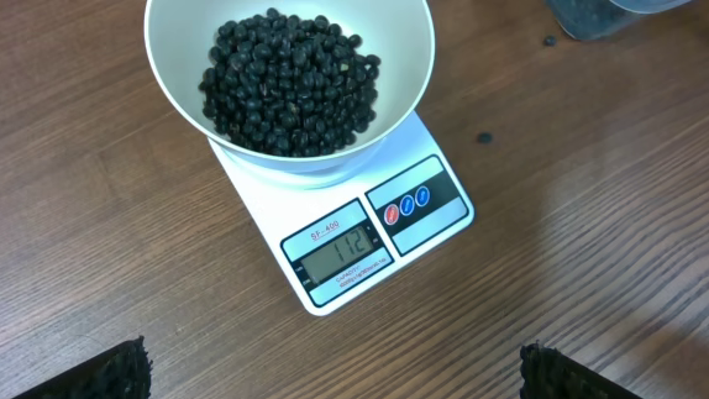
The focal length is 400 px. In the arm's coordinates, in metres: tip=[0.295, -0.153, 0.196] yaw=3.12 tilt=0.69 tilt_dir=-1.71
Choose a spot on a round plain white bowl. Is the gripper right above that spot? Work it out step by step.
Round plain white bowl: pixel (394, 25)
Going straight down, the gripper lands at: (314, 332)
Gap right in the picture: about 0.047 m
Gap up in the picture: about 0.207 m
Picture right, in the arm's axes = (cos(yaw), sin(yaw)) = (cos(3.12), sin(3.12)) = (-1.000, 0.022)
Picture up, in the arm's axes = (-sin(yaw), cos(yaw)) = (-0.022, -1.000)
Move = gap right * picture right + gap up * picture up = 0.047 * (-1.000, 0.022) + 0.207 * (-0.022, -1.000) = (-0.052, -0.206) m
New position = tip + move = (0.295, -0.153) + (-0.052, -0.206) = (0.243, -0.359) m
Length of the move = sqrt((-0.052)^2 + (-0.206)^2) = 0.212 m
Lined up (within 0.02 m)? 0.212 >= 0.02, so no
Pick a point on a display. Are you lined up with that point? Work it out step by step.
Display: pixel (336, 255)
Going straight down, the gripper lands at: (314, 332)
Gap right in the picture: about 0.014 m
Gap up in the picture: about 0.055 m
Picture right, in the arm's axes = (cos(yaw), sin(yaw)) = (cos(3.12), sin(3.12)) = (-1.000, 0.022)
Picture up, in the arm's axes = (-sin(yaw), cos(yaw)) = (-0.022, -1.000)
Move = gap right * picture right + gap up * picture up = 0.014 * (-1.000, 0.022) + 0.055 * (-0.022, -1.000) = (-0.015, -0.055) m
New position = tip + move = (0.295, -0.153) + (-0.015, -0.055) = (0.280, -0.208) m
Length of the move = sqrt((-0.015)^2 + (-0.055)^2) = 0.057 m
Lined up (within 0.02 m)? 0.057 >= 0.02, so no
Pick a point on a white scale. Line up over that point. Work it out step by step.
White scale: pixel (350, 221)
Going straight down, the gripper lands at: (314, 332)
Gap right in the picture: about 0.023 m
Gap up in the picture: about 0.080 m
Picture right, in the arm's axes = (cos(yaw), sin(yaw)) = (cos(3.12), sin(3.12)) = (-1.000, 0.022)
Picture up, in the arm's axes = (-sin(yaw), cos(yaw)) = (-0.022, -1.000)
Move = gap right * picture right + gap up * picture up = 0.023 * (-1.000, 0.022) + 0.080 * (-0.022, -1.000) = (-0.025, -0.079) m
New position = tip + move = (0.295, -0.153) + (-0.025, -0.079) = (0.270, -0.232) m
Length of the move = sqrt((-0.025)^2 + (-0.079)^2) = 0.083 m
Lined up already (within 0.02 m)? 0.083 >= 0.02, so no
